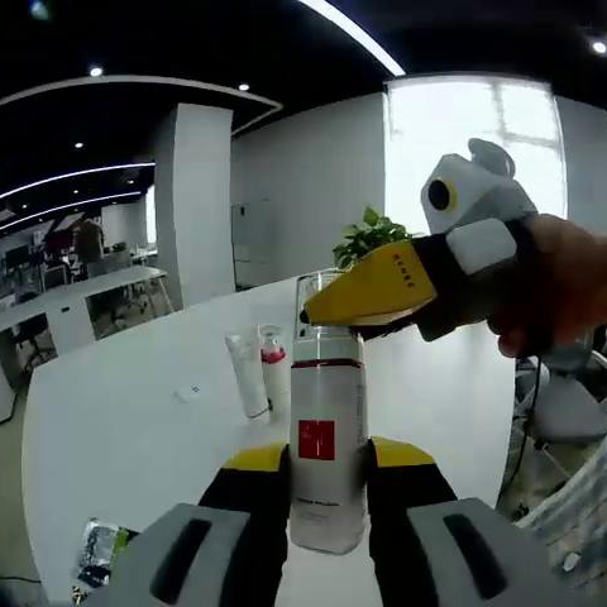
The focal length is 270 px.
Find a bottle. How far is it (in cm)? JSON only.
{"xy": [329, 410], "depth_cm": 9.6}
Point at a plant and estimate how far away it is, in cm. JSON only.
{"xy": [380, 230], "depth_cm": 106.4}
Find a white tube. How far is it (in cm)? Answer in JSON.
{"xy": [242, 344], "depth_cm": 36.9}
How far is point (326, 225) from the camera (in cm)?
283.7
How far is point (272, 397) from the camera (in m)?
0.44
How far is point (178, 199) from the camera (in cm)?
217.4
